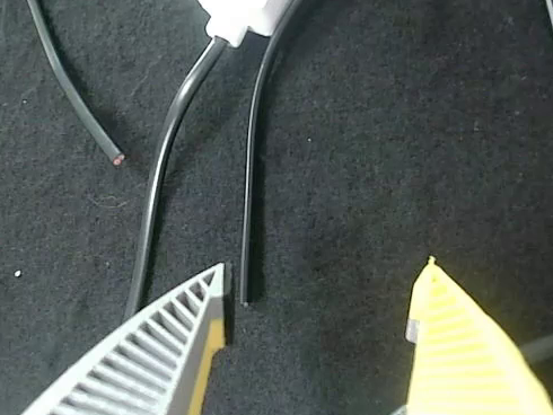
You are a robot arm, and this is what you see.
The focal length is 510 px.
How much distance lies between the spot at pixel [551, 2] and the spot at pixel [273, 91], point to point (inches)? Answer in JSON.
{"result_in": 3.0}

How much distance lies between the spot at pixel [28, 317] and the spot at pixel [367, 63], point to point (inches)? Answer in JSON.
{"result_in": 5.4}

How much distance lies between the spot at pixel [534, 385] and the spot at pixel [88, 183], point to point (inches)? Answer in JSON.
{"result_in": 5.5}

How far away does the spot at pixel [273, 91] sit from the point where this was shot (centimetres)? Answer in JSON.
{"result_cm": 15.6}

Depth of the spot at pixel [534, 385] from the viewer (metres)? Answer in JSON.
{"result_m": 0.088}

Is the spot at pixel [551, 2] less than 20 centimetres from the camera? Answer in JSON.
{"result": true}

